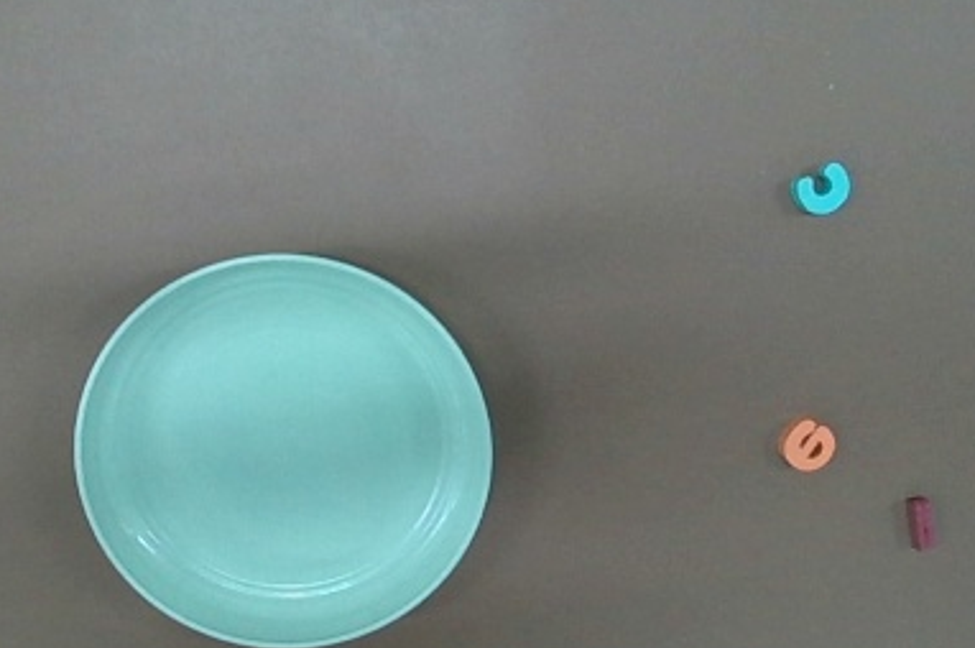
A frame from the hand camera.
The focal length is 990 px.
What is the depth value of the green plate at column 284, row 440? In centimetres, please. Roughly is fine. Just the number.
49
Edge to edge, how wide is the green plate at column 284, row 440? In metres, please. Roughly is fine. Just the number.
0.20
